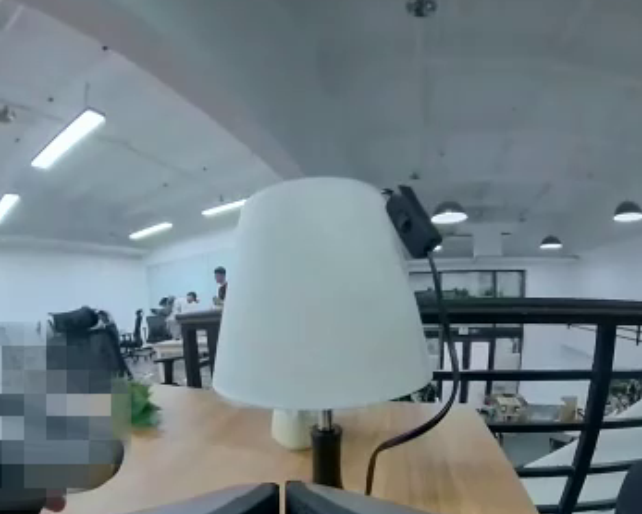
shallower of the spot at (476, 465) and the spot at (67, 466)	The spot at (67, 466).
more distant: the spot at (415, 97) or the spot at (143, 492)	The spot at (415, 97).
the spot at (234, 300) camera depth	9.2 inches.
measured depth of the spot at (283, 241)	8.7 inches.
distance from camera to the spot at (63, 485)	2.6 inches.
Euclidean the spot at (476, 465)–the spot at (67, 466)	22.2 inches.
